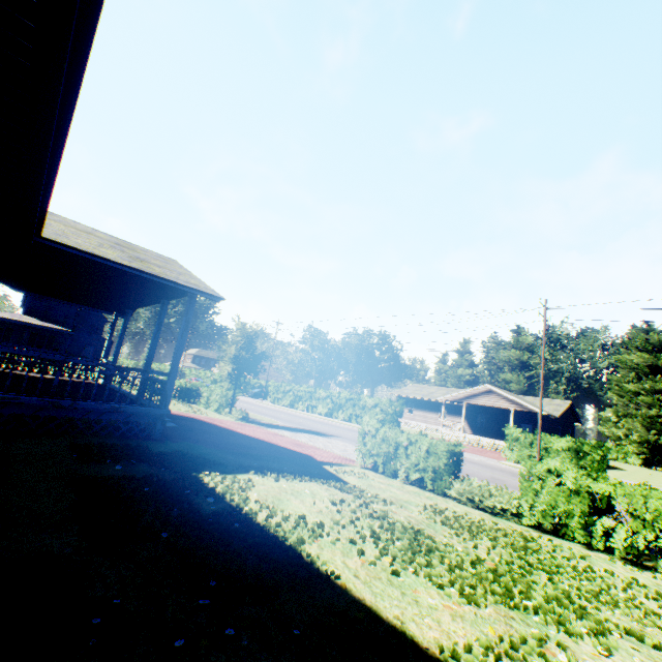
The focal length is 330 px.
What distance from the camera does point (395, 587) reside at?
369cm

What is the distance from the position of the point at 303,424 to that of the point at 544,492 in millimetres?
19777

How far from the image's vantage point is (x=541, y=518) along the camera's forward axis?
9148 millimetres

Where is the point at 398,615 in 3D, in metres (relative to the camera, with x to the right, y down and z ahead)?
(0.65, 2.74, 3.19)

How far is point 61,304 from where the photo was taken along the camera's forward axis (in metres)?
43.1

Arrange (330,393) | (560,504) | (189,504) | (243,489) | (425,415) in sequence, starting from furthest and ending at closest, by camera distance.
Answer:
(425,415) > (330,393) > (560,504) > (243,489) > (189,504)

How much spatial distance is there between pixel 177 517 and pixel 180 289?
6288 millimetres

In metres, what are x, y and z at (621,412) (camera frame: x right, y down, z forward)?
(54.62, 15.29, 62.31)

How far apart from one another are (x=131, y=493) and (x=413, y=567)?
416 centimetres

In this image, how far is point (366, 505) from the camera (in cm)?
629

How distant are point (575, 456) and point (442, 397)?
1723 cm

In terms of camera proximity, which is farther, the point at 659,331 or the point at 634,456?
the point at 659,331

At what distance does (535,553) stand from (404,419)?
4268 centimetres

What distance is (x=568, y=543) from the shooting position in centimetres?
866

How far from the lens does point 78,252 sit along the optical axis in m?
7.48

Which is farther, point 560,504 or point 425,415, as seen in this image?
point 425,415

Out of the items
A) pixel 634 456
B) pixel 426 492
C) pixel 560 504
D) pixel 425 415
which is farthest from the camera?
pixel 634 456

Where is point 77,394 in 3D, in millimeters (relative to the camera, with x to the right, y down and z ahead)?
(-7522, 1884, 9805)

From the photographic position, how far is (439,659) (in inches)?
107

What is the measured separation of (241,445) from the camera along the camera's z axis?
11531mm

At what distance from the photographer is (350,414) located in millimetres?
38906

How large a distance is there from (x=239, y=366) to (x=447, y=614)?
823 inches

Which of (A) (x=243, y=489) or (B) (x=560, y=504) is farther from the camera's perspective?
(B) (x=560, y=504)
